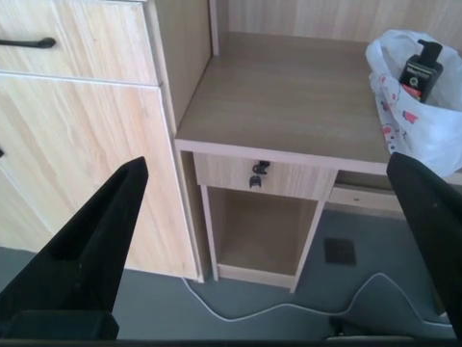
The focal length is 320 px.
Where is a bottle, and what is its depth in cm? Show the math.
Position in the image: (422, 72)
Opposite edges: (408, 60), (438, 78)
Span in the image = sqrt((438 - 408)^2 + (78 - 60)^2) = 35 px
Physical span ≈ 6.0 cm
Depth = focal length * physical span / span in the image = 320 * 6.0 / 35 = 54.9 cm
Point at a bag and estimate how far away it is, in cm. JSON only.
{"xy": [427, 129], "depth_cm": 43.5}
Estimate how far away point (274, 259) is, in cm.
95.5
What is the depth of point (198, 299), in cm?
97.8
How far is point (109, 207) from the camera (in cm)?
9.9
